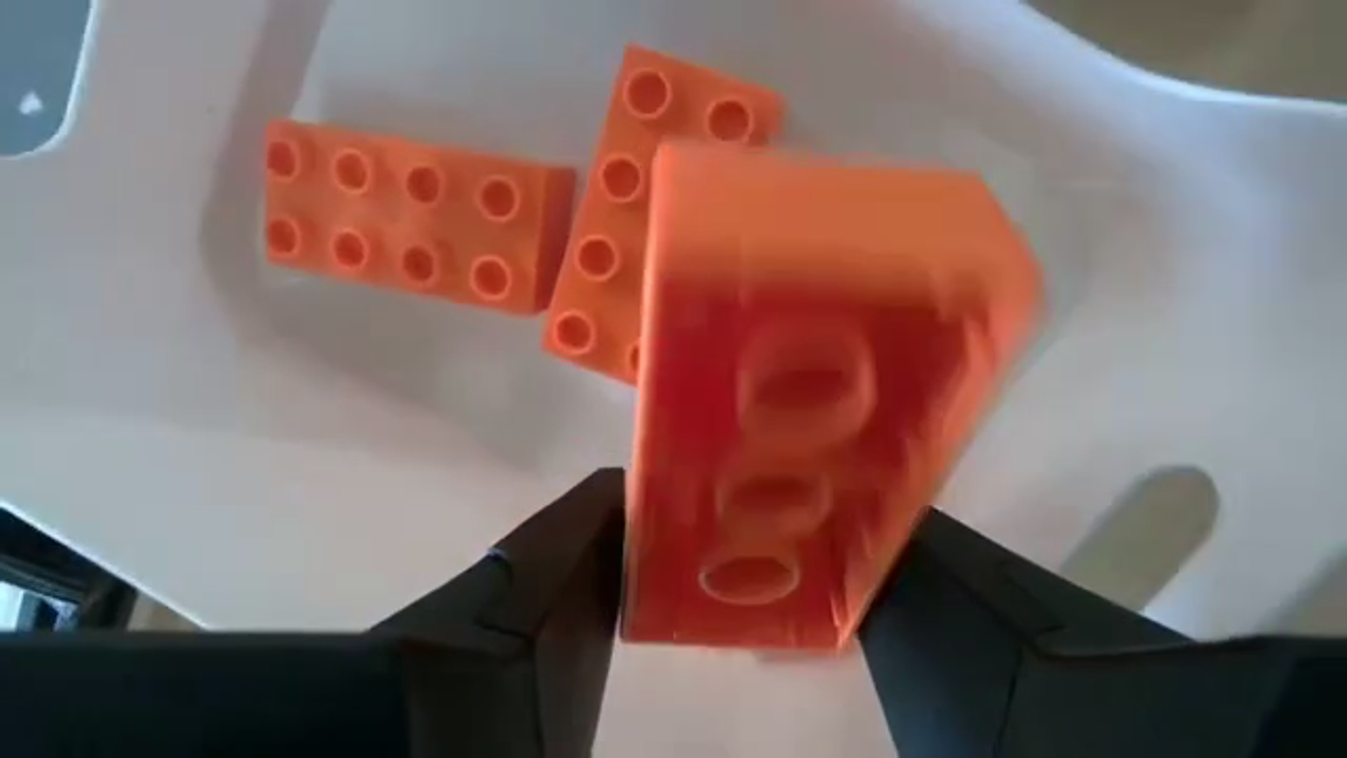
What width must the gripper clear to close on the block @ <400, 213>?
30 mm
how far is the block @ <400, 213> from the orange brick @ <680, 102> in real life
62 mm
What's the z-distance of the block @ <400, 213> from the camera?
139 mm
